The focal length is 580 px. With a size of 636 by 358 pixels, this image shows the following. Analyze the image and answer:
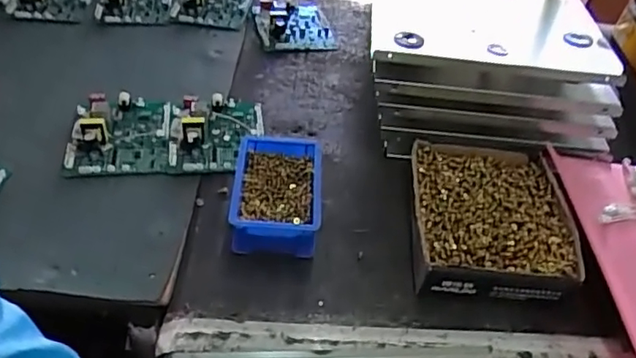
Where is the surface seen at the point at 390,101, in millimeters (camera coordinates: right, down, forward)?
(89, -96, 719)

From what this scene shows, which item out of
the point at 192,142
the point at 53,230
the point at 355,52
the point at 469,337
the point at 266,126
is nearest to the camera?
the point at 469,337

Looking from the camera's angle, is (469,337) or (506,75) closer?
(469,337)

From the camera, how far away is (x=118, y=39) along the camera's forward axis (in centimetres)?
100.1

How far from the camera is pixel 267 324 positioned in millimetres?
583

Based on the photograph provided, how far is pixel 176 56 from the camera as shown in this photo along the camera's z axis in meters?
0.931

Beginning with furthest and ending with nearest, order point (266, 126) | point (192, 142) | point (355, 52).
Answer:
point (355, 52) → point (266, 126) → point (192, 142)

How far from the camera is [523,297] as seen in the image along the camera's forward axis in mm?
606

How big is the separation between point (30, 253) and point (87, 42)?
50.1 cm

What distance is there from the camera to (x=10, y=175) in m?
0.726

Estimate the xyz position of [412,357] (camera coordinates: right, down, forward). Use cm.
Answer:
(9.1, 17.3, 56.2)

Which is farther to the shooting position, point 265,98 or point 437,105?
point 265,98

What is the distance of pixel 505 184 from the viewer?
70.1cm

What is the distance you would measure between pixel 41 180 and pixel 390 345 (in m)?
0.475

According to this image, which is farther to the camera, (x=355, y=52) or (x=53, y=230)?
(x=355, y=52)

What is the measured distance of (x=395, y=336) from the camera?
1.925 ft

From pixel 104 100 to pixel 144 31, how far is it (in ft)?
0.816

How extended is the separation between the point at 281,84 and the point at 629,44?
653 mm

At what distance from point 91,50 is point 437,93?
0.615 metres

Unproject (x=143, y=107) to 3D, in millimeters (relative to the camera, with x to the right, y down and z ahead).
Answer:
(-243, -99, 812)

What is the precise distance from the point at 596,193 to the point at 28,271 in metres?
0.647

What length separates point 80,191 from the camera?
27.96 inches

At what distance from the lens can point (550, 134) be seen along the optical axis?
0.746 meters
